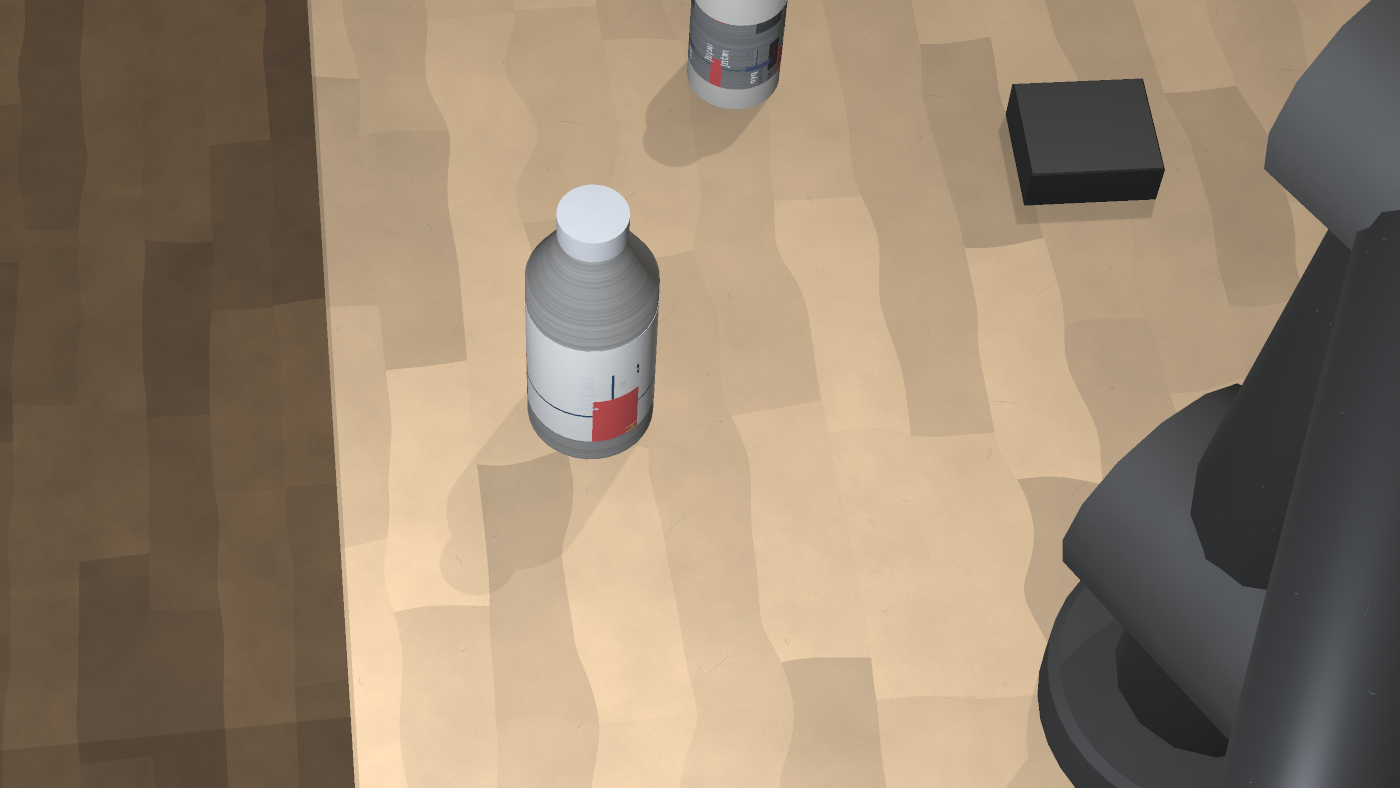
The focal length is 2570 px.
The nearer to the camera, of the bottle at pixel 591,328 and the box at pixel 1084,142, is the bottle.
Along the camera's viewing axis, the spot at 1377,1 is 80.2 centimetres out.
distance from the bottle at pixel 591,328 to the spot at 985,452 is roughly 20.6 centimetres
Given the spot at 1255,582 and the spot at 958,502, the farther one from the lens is the spot at 958,502.
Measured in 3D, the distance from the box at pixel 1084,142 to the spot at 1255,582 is 34.6 centimetres.
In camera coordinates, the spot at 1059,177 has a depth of 122.1 centimetres.
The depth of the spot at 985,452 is 116.0 centimetres.
